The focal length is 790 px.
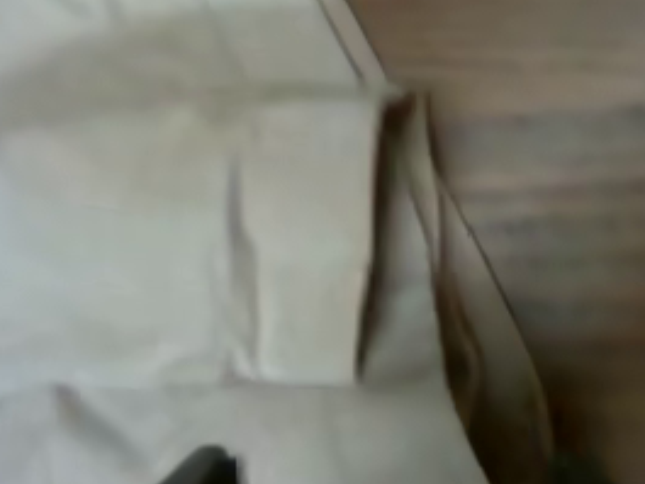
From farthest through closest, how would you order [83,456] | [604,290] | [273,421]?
[83,456]
[273,421]
[604,290]

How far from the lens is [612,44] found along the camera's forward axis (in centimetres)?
18.1

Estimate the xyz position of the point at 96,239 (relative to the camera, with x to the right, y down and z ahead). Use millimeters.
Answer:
(-64, -1, 232)

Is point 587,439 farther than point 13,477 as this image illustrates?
No

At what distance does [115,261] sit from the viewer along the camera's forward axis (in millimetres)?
229

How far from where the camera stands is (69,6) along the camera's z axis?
23.4 centimetres

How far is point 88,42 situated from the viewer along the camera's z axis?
0.231m

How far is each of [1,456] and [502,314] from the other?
155 mm

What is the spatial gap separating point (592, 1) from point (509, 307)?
0.252 ft

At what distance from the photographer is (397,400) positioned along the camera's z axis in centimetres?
20.1

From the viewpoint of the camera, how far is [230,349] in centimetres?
21.7

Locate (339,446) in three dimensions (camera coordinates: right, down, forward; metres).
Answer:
(0.005, 0.053, 0.207)

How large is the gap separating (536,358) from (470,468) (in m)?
0.032

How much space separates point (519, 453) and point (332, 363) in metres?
0.052

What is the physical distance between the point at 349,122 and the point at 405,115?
1.5 cm

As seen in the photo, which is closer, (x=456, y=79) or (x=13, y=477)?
(x=456, y=79)

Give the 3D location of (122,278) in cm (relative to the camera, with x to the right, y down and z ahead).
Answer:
(-5.6, 1.0, 22.9)

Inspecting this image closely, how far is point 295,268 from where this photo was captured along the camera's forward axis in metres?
0.210

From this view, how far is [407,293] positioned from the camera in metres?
0.200

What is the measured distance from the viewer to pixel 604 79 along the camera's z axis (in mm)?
182

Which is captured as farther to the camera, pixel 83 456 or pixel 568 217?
pixel 83 456

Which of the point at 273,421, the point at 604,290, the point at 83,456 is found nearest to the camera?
the point at 604,290

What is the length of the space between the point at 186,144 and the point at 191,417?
7.5 cm
